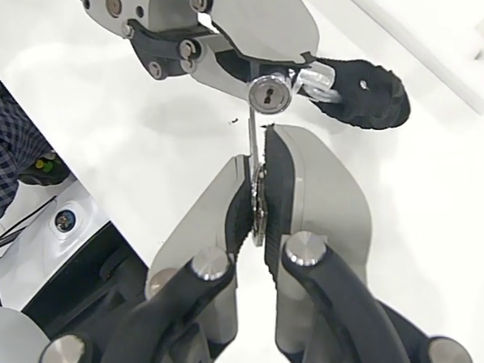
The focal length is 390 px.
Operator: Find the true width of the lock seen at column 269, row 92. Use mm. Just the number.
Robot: 18
